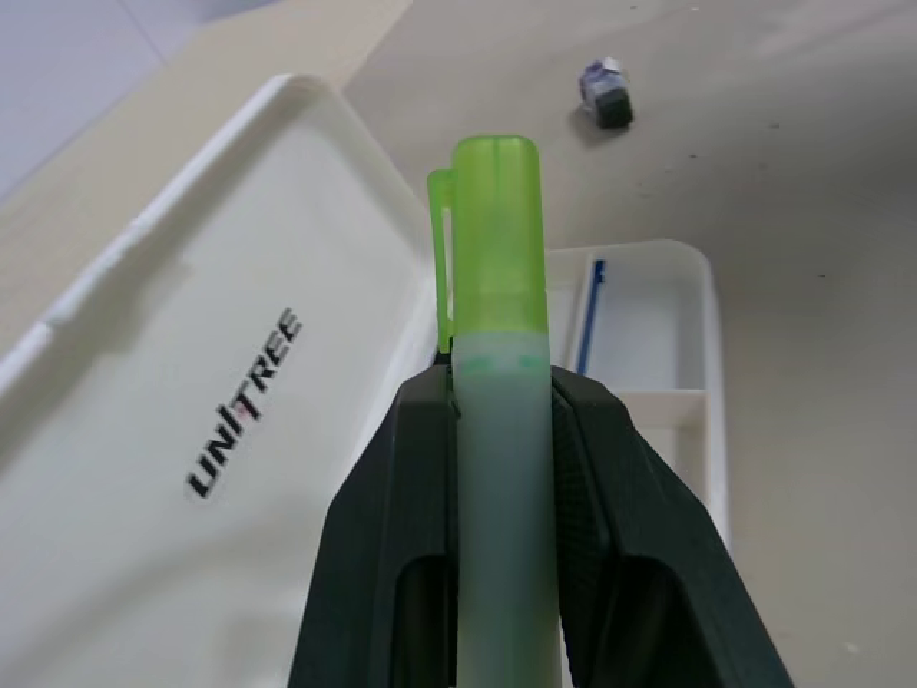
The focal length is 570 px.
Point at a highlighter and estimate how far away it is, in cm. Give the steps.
Position in the image: (497, 374)
Endpoints: (458, 412), (550, 410)
Size in pixels = sqrt((550 - 458)^2 + (412 - 410)^2) = 92 px
True size: about 1.4 cm
Distance = focal length * true size / size in pixels = 570 * 1.4 / 92 = 8.7 cm
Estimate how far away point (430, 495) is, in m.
0.06
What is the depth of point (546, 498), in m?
0.08
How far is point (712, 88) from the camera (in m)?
0.26
